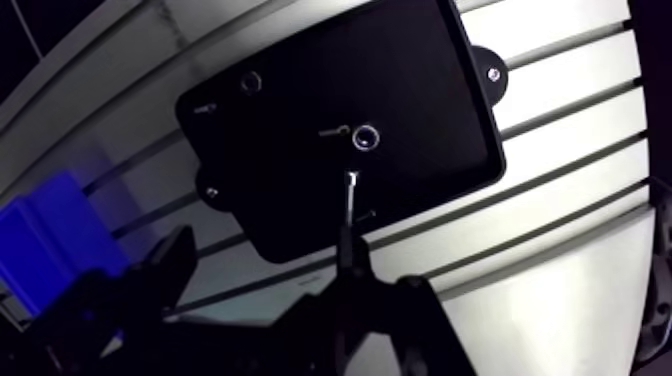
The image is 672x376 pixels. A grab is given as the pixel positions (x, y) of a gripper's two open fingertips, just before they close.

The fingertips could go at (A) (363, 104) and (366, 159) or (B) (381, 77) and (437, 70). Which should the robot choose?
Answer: A

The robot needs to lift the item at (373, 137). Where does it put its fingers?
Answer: [[338, 136], [393, 129]]

